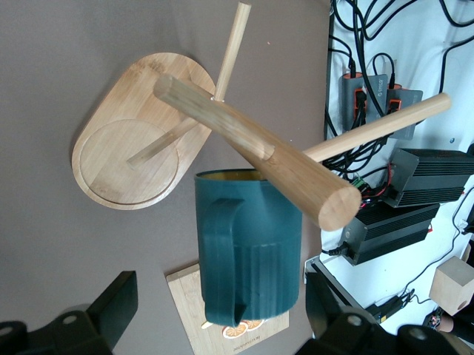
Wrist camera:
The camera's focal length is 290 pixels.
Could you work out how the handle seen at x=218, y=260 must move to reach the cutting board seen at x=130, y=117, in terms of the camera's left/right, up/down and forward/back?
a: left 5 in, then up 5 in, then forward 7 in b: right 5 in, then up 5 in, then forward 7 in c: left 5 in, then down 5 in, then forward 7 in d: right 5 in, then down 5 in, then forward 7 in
a: left 5 in, then up 5 in, then forward 7 in
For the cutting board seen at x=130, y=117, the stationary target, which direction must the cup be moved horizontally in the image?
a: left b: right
a: left
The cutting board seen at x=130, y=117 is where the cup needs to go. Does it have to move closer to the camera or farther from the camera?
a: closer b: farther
b: farther
